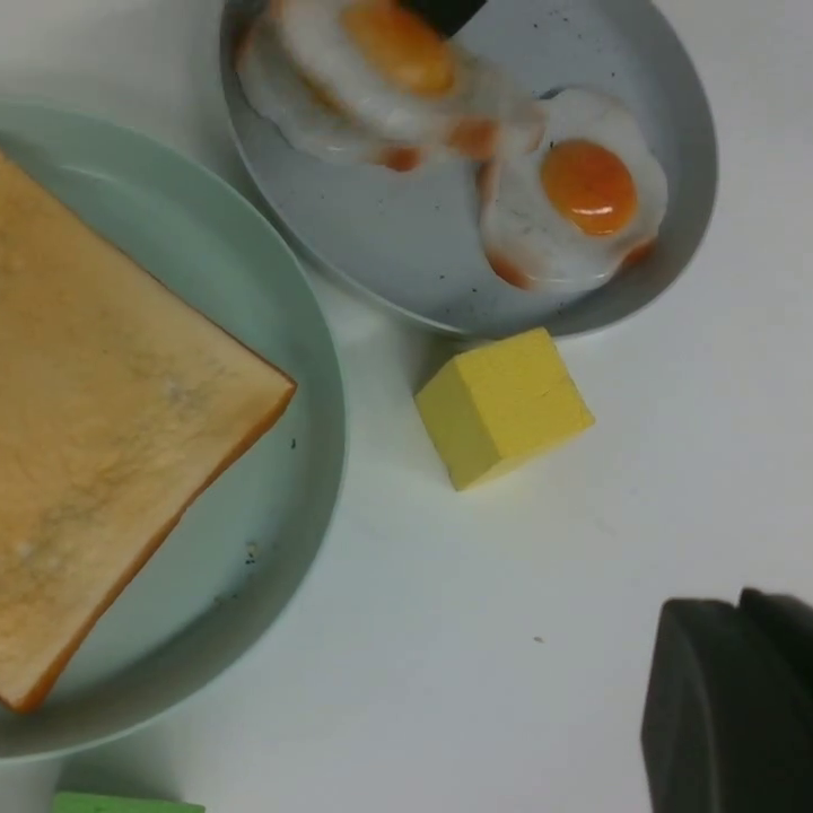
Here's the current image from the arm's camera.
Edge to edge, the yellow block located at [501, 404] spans 4.7 cm.
